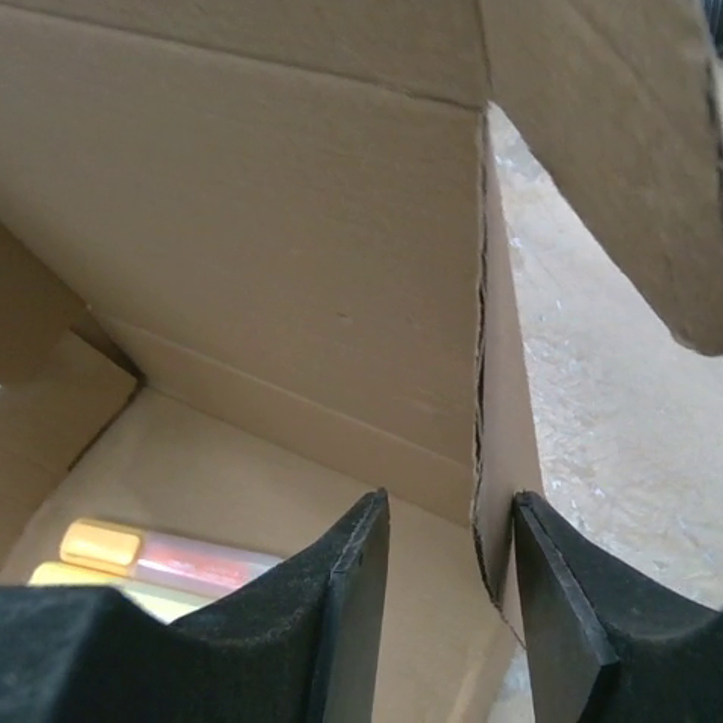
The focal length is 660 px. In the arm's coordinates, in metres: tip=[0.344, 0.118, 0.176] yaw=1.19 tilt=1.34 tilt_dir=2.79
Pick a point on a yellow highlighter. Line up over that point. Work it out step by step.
Yellow highlighter: at (169, 597)
Going straight down, the gripper lands at: (509, 614)
Offset right in the picture ≈ -0.156 m
Offset up in the picture ≈ 0.010 m
Picture right, in the arm's axes = (cos(yaw), sin(yaw)) = (cos(1.19), sin(1.19)) = (0.372, 0.928)
Picture up, in the arm's axes = (-sin(yaw), cos(yaw)) = (-0.928, 0.372)
Move = offset right × picture right + offset up × picture up = -0.156 × (0.372, 0.928) + 0.010 × (-0.928, 0.372) = (-0.067, -0.141) m
New position = tip + move = (0.344, 0.118) + (-0.067, -0.141) = (0.277, -0.023) m
Length of the move = √((-0.067)² + (-0.141)²) = 0.156 m
Lined up to begin with (within 0.02 m)? 0.156 ≥ 0.02, so no
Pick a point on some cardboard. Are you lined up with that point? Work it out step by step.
Cardboard: at (219, 155)
Going straight down, the gripper lands at: (509, 614)
Offset right in the picture ≈ -0.041 m
Offset up in the picture ≈ 0.055 m
Picture right, in the arm's axes = (cos(yaw), sin(yaw)) = (cos(1.19), sin(1.19)) = (0.372, 0.928)
Picture up, in the arm's axes = (-sin(yaw), cos(yaw)) = (-0.928, 0.372)
Move = offset right × picture right + offset up × picture up = -0.041 × (0.372, 0.928) + 0.055 × (-0.928, 0.372) = (-0.066, -0.018) m
New position = tip + move = (0.344, 0.118) + (-0.066, -0.018) = (0.278, 0.100) m
Length of the move = √((-0.066)² + (-0.018)²) = 0.068 m
Lined up (within 0.02 m)? 0.068 ≥ 0.02, so no
